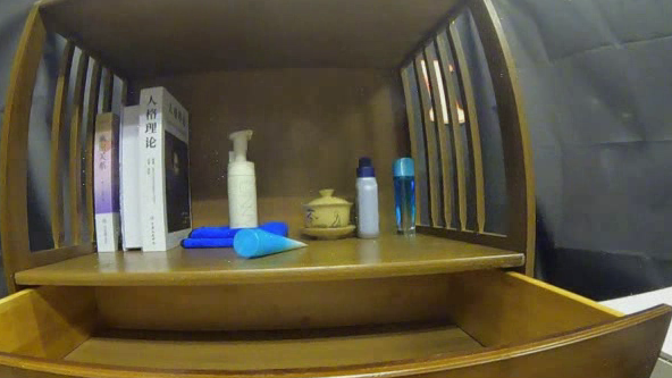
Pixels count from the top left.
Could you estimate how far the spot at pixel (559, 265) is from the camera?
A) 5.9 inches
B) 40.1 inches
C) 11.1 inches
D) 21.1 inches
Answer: B
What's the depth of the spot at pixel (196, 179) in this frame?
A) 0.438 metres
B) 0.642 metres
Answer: B
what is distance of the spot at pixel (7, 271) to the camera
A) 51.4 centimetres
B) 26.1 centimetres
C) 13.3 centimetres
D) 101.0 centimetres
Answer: B
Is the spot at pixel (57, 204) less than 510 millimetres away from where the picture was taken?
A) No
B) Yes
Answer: B
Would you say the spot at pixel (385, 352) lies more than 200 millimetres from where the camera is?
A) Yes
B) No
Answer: A
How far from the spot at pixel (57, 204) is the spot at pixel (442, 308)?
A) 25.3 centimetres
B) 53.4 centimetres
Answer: B
